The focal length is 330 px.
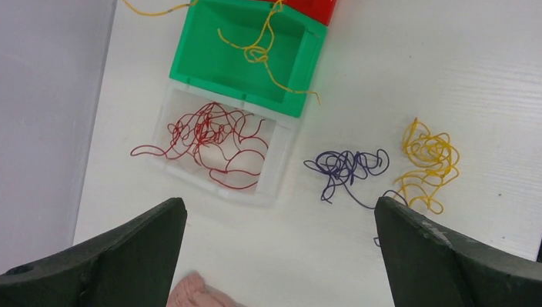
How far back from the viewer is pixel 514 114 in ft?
1.149

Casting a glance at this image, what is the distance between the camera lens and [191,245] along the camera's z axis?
20.66 inches

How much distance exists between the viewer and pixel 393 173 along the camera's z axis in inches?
15.78

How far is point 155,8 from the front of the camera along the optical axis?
58.3cm

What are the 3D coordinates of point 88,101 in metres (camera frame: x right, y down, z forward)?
(-0.344, -0.097, 0.638)

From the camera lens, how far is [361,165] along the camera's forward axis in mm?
417

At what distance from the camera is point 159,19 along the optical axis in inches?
22.72

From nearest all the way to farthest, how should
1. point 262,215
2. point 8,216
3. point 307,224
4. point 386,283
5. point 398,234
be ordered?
1. point 398,234
2. point 386,283
3. point 307,224
4. point 262,215
5. point 8,216

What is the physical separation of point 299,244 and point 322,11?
0.995ft

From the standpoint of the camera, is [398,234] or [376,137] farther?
[376,137]

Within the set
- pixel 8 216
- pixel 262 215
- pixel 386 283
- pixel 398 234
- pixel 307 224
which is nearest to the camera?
pixel 398 234

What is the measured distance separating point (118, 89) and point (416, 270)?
2.042ft

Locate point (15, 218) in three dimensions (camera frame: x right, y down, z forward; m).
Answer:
(-0.430, 0.109, 0.569)

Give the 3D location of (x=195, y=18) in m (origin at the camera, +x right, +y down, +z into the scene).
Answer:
(-0.100, -0.180, 0.452)

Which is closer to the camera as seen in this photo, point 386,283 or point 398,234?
point 398,234

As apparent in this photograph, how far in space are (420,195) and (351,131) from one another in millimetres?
115

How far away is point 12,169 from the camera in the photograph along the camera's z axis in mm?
553

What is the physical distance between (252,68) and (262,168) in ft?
0.506

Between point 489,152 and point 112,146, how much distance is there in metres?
0.588

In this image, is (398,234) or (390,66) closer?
(398,234)

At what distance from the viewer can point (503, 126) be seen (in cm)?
35.4

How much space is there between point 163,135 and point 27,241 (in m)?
0.354

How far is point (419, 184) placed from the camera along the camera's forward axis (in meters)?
0.387
